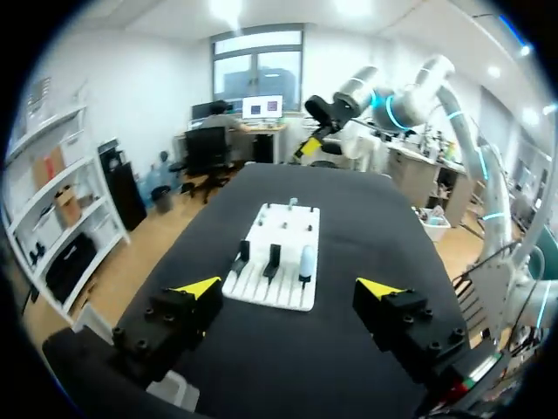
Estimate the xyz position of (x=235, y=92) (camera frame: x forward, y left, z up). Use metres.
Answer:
(2.597, 0.895, 2.109)

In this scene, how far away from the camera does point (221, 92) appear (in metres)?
2.632

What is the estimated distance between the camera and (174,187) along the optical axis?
2.188m

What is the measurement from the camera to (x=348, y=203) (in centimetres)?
53.8

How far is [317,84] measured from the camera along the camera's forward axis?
2.235 meters

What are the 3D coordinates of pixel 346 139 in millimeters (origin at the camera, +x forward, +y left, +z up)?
(1189, -423, 530)

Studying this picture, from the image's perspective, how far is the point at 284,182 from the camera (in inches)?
26.13

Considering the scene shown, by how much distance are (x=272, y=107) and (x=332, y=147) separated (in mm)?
1046

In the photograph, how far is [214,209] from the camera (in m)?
0.507

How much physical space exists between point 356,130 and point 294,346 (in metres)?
1.321

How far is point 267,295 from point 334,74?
2939 mm

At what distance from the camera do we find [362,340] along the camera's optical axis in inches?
8.17

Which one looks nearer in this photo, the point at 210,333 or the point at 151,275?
the point at 210,333

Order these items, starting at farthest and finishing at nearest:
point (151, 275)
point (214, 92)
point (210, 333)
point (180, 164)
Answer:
point (214, 92) → point (180, 164) → point (151, 275) → point (210, 333)

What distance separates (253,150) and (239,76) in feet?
5.099

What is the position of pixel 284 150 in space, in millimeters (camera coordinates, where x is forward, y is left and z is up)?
(2597, 39, 926)

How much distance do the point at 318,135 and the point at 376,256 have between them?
0.940 feet

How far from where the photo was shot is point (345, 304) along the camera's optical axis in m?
0.267

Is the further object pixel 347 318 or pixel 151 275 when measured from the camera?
pixel 151 275

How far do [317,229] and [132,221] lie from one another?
6.933 feet

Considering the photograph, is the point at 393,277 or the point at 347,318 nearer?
the point at 347,318

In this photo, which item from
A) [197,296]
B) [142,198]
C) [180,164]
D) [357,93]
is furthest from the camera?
[180,164]

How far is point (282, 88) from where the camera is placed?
2.456 metres
